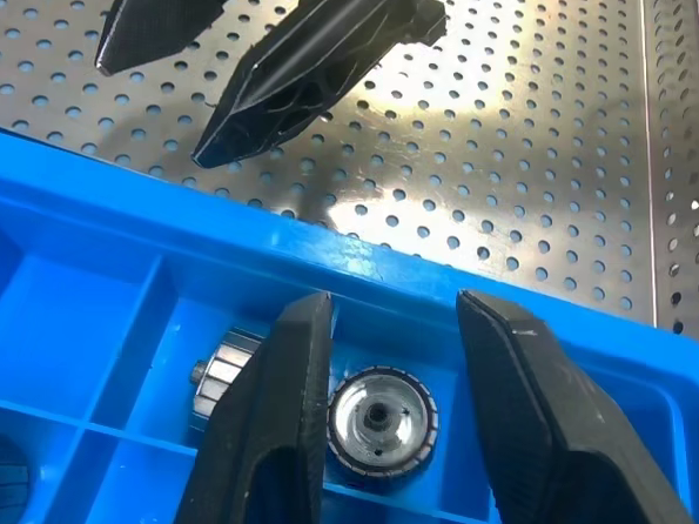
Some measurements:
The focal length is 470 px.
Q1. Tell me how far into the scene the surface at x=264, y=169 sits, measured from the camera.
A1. about 21.0 centimeters

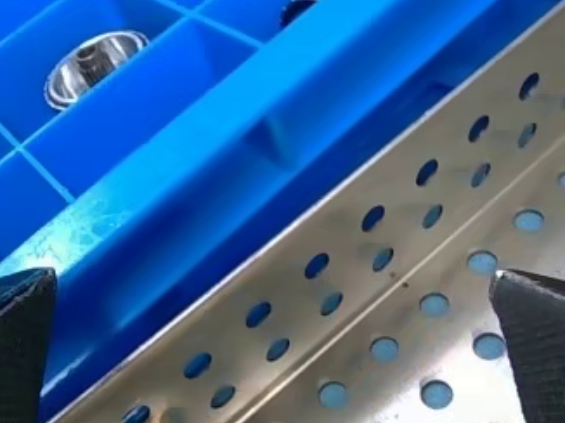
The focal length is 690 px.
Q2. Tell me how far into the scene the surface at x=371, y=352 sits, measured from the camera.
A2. about 15.0 centimeters

